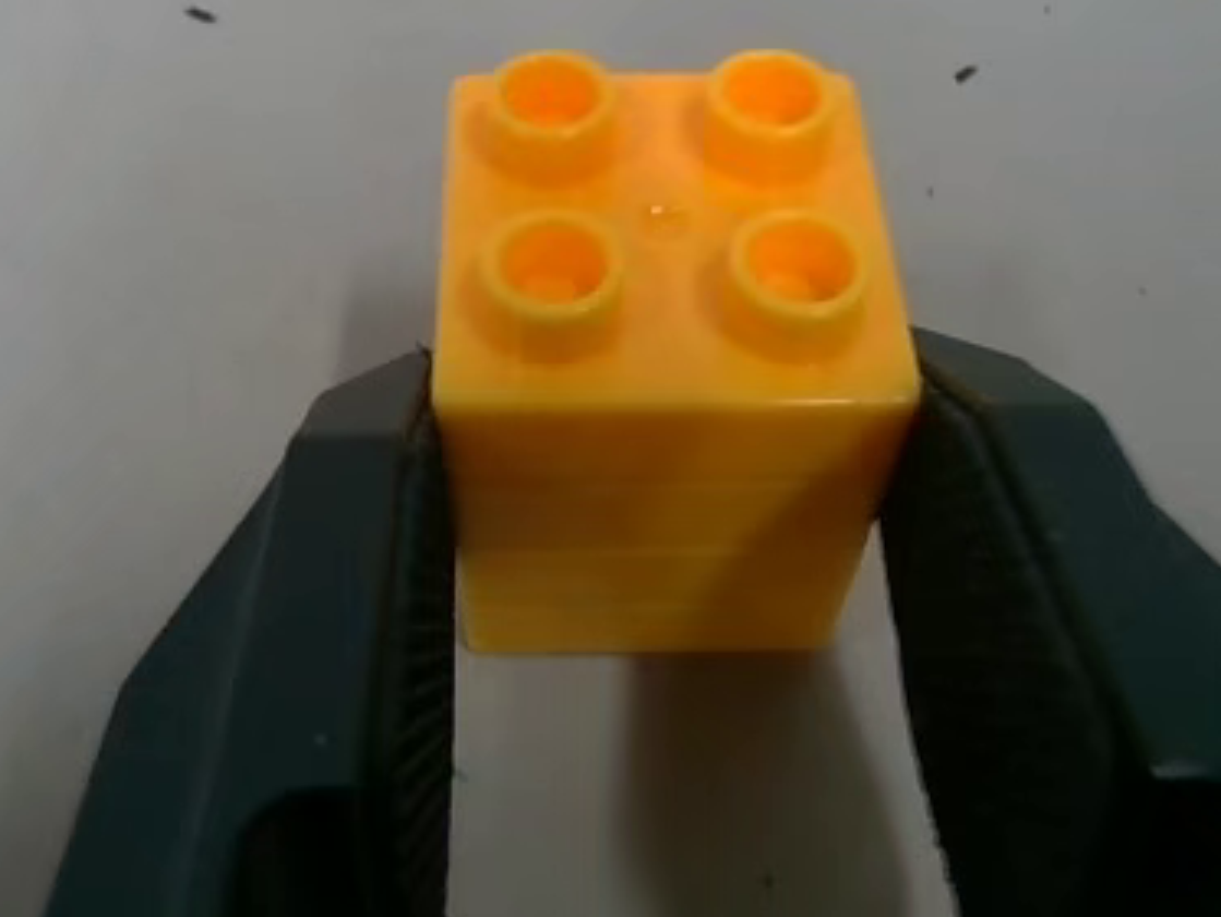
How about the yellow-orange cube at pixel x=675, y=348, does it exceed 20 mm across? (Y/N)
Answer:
Y.
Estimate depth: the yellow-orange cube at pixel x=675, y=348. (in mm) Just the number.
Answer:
85
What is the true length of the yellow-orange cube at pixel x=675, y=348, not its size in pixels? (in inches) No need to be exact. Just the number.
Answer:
2
